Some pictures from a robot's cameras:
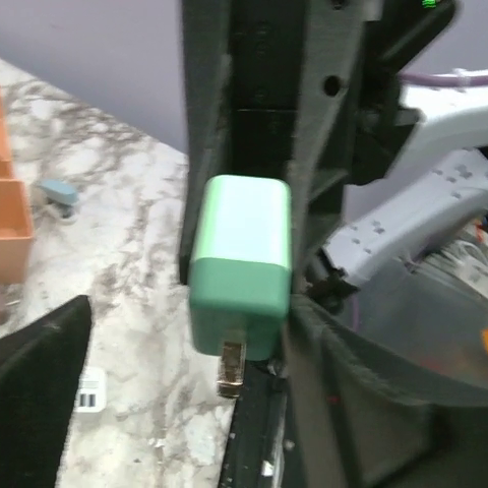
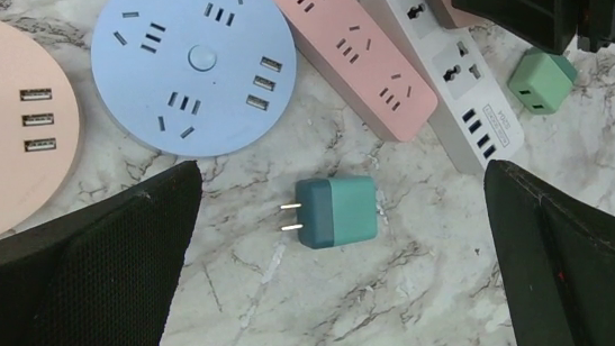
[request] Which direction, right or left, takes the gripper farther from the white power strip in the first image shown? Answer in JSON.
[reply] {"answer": "right"}
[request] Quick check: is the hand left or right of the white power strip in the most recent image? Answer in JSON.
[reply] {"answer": "left"}
